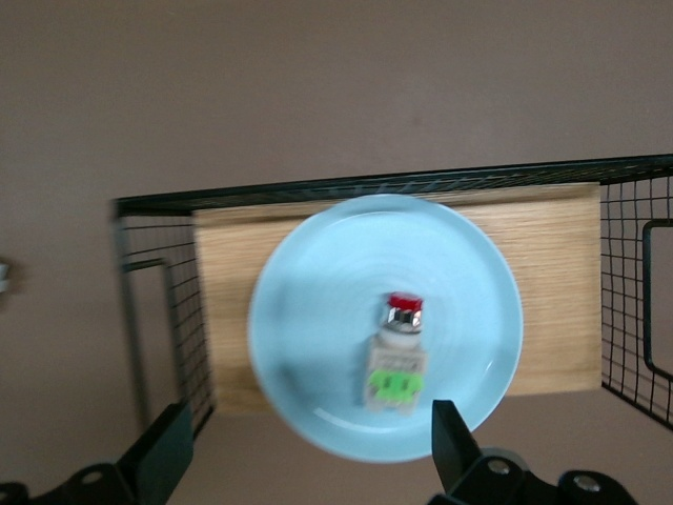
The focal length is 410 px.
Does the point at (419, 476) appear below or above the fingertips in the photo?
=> below
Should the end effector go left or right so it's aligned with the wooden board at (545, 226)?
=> right
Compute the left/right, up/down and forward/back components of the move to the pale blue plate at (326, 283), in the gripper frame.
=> right: 0.1 centimeters, up: 3.4 centimeters, forward: 11.8 centimeters
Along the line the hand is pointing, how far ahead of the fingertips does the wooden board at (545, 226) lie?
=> 12.2 centimeters
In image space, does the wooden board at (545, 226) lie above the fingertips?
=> yes
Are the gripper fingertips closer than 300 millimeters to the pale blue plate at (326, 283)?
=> yes
